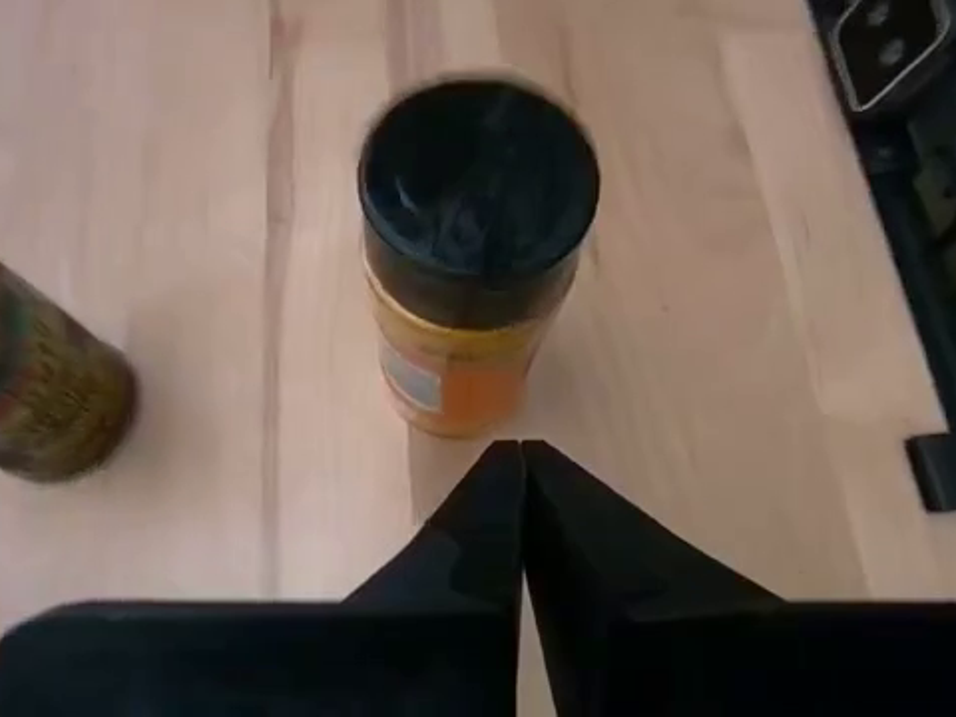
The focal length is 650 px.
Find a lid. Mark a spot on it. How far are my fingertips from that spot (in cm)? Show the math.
Where the fingertips would meet: pixel (513, 476), depth: about 11.0 cm
Lid: pixel (477, 162), depth: about 11.4 cm
Forward = object depth - fingertip depth = 11.4 - 11.0 = 0.4 cm
Right of the fingertips: about -0.6 cm
Down from the fingertips: about -5.5 cm
Straight-line distance = sqrt(forward^2 + right^2 + down^2) = sqrt(0.4^2 + (-0.6)^2 + (-5.5)^2) = 5.5 cm
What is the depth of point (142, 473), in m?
0.203
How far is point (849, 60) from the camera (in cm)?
25.2
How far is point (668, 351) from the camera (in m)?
0.223
